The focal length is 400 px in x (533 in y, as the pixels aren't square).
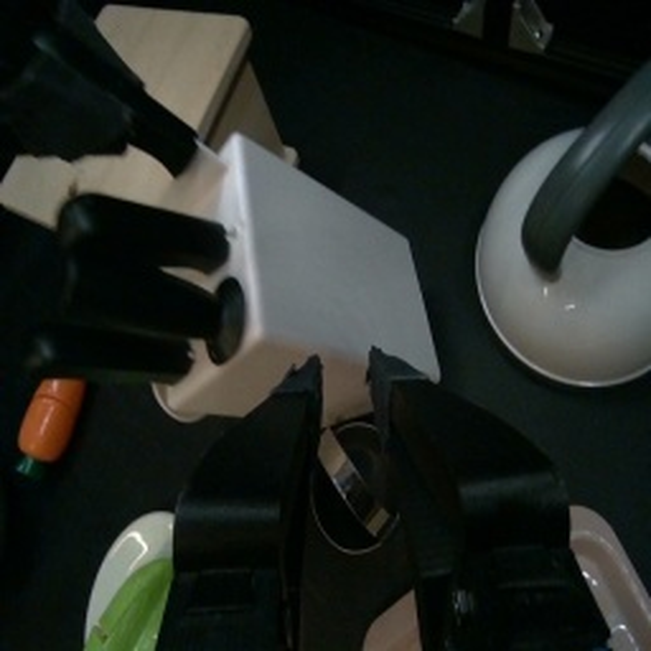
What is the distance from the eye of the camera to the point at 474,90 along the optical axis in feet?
1.092

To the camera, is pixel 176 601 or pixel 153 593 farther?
pixel 153 593

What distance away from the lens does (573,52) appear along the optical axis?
0.309 m

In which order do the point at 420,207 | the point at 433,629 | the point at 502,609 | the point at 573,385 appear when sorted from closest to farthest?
the point at 502,609 → the point at 433,629 → the point at 573,385 → the point at 420,207

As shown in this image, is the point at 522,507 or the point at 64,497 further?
the point at 64,497

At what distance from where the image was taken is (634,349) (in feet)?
0.705

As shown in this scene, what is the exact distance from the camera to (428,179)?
317 millimetres

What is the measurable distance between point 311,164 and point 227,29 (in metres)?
0.113

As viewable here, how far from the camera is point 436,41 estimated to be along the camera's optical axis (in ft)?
1.195

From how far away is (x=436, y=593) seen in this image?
0.328ft

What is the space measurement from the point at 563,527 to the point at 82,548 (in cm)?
34.6

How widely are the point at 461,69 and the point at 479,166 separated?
0.084 meters

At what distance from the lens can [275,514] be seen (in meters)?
0.071

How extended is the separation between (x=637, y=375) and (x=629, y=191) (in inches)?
3.90

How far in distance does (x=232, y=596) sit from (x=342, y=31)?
435 millimetres

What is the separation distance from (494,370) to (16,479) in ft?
1.320

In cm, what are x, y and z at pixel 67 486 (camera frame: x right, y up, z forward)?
(-21.6, -10.1, 33.1)

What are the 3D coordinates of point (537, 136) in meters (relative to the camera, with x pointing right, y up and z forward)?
(0.161, 0.108, 0.300)

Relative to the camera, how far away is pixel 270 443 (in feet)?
0.290

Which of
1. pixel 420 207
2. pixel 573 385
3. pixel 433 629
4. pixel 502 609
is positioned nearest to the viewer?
pixel 502 609

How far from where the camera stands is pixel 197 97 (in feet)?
0.851

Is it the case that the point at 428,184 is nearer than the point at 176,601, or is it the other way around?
the point at 176,601

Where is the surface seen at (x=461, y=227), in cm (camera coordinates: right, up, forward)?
(10.1, 5.5, 29.4)
